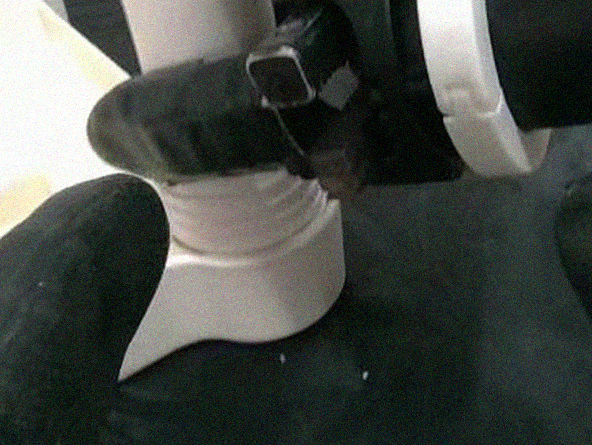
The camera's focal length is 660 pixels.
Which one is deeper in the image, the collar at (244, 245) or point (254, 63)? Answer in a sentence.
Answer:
Of point (254, 63) and the collar at (244, 245), the one sitting further away is the collar at (244, 245).
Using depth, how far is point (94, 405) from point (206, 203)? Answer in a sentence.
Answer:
distance from point (94, 405) to point (206, 203) is roughly 4.6 in
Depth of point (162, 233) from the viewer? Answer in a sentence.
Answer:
As far as I can tell, point (162, 233) is 4.0 in from the camera.
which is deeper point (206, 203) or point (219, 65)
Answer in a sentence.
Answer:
From the camera's viewpoint, the farther of point (206, 203) and point (219, 65) is point (206, 203).
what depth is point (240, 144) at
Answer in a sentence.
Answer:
The estimated depth of point (240, 144) from the camera is 4.7 in.
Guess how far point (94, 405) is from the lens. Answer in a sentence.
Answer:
The image puts point (94, 405) at a depth of 2.9 in.
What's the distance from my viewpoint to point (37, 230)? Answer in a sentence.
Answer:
Point (37, 230) sits 3.0 in from the camera.
